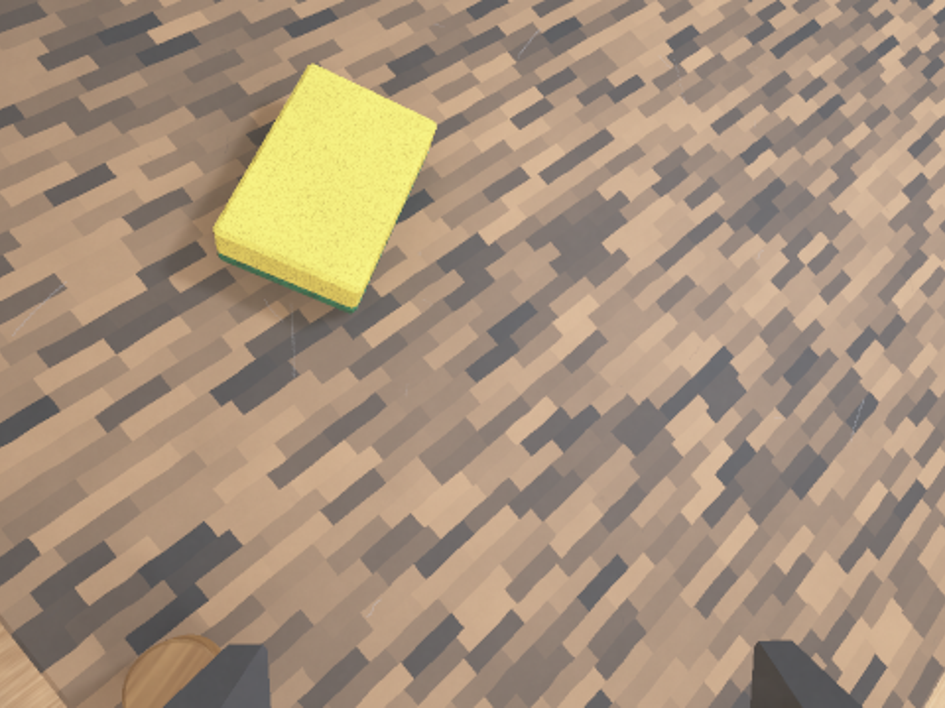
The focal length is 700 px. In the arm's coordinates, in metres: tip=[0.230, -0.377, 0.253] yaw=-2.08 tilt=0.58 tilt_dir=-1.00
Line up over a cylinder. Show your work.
Cylinder: pixel (166, 671)
Going straight down, the gripper lands at: (360, 629)
Error right in the picture ≈ -0.064 m
Error up in the picture ≈ -0.010 m
Picture right, in the arm's axes = (cos(yaw), sin(yaw)) = (cos(-2.08), sin(-2.08)) = (-0.487, -0.873)
Picture up, in the arm's axes = (-sin(yaw), cos(yaw)) = (0.873, -0.487)
Move = error right · picture right + error up · picture up = -0.064 · (-0.487, -0.873) + (-0.010) · (0.873, -0.487) = (0.022, 0.061) m
New position = tip + move = (0.230, -0.377) + (0.022, 0.061) = (0.252, -0.316) m
Length of the move = √(0.022² + 0.061²) = 0.065 m
Lined up before the move (within 0.02 m)? 0.065 ≥ 0.02, so no
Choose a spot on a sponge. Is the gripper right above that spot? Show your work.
Sponge: pixel (325, 189)
Going straight down, the gripper lands at: (360, 629)
Error right in the picture ≈ -0.030 m
Error up in the picture ≈ 0.177 m
Picture right, in the arm's axes = (cos(yaw), sin(yaw)) = (cos(-2.08), sin(-2.08)) = (-0.487, -0.873)
Picture up, in the arm's axes = (-sin(yaw), cos(yaw)) = (0.873, -0.487)
Move = error right · picture right + error up · picture up = -0.030 · (-0.487, -0.873) + 0.177 · (0.873, -0.487) = (0.169, -0.060) m
New position = tip + move = (0.230, -0.377) + (0.169, -0.060) = (0.399, -0.437) m
Length of the move = √(0.169² + (-0.060)²) = 0.179 m
Lined up (within 0.02 m)? 0.179 ≥ 0.02, so no
